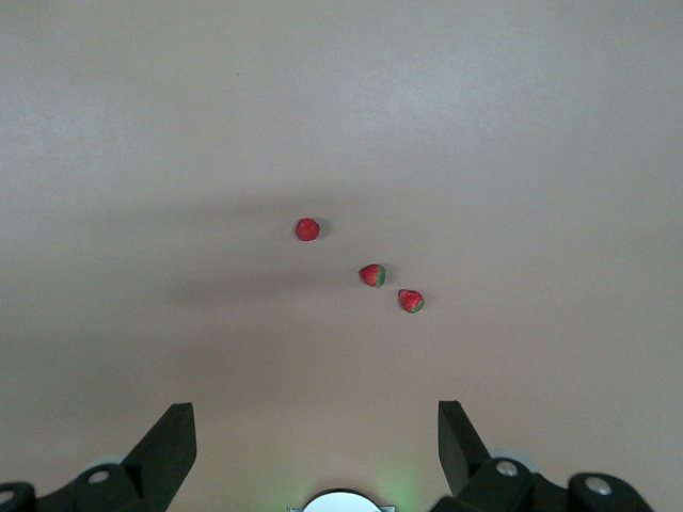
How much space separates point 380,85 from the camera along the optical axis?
1.735 feet

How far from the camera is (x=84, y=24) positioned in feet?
1.711

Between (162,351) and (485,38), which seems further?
(162,351)

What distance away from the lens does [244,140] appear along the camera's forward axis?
554 mm

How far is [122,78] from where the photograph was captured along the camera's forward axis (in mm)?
538

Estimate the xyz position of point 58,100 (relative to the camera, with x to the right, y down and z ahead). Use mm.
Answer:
(-384, -211, 549)

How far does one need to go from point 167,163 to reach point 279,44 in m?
0.219

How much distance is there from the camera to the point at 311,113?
21.31 inches

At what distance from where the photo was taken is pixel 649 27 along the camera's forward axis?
501mm

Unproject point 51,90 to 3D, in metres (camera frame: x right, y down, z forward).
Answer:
(-0.390, -0.223, 0.545)

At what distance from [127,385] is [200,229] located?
300mm

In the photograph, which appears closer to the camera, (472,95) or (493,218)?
(472,95)

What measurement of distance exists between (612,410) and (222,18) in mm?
806

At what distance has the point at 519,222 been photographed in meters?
0.572

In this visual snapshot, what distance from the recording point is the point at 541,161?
54.8cm

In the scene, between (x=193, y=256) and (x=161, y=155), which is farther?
(x=193, y=256)

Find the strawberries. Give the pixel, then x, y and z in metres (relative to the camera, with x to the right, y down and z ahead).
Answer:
(372, 275), at (0.040, 0.025, 0.580)

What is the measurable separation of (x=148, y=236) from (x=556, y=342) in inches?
24.66
